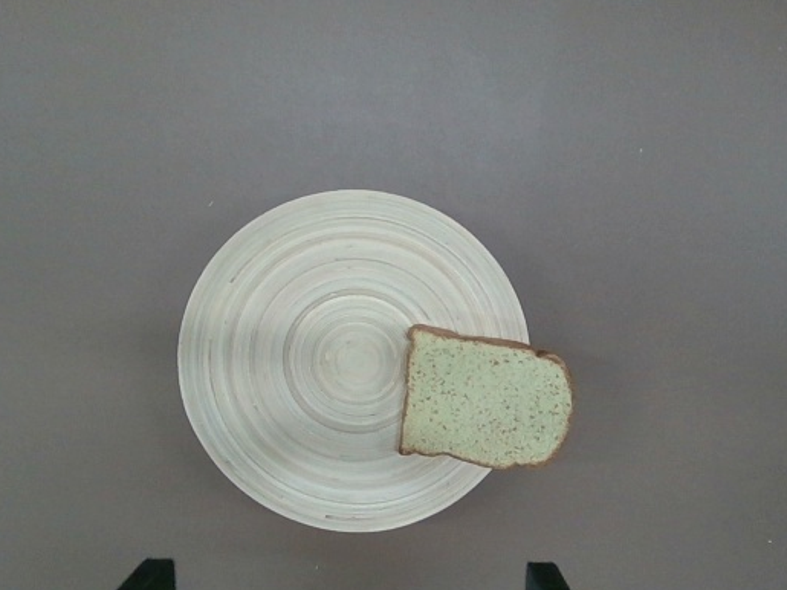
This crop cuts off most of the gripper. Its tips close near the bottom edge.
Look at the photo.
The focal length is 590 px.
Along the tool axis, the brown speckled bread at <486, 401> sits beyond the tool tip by 33.5 centimeters.
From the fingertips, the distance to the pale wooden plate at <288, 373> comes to 37.7 centimeters.
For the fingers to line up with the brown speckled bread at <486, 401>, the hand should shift 9.0 centimeters right.
